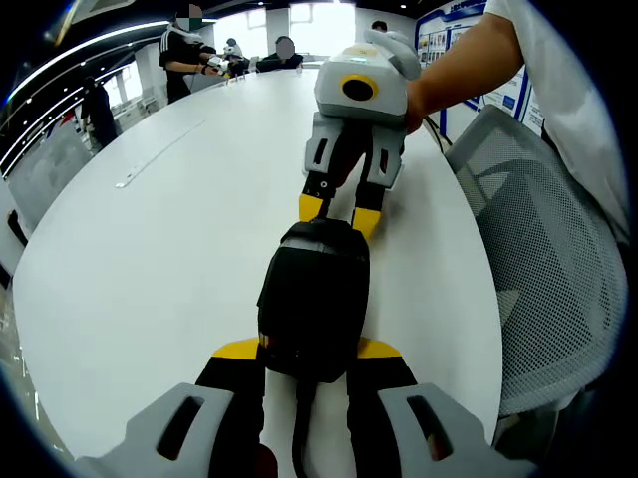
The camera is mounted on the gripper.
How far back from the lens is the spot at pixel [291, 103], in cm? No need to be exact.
51 centimeters
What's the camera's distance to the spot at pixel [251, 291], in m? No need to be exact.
0.16 meters
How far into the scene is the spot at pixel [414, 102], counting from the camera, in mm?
176 millimeters
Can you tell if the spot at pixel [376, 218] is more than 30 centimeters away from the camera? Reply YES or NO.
NO
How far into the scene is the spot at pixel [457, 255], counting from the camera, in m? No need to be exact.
0.19 meters
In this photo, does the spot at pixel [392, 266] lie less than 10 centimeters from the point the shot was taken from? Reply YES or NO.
NO
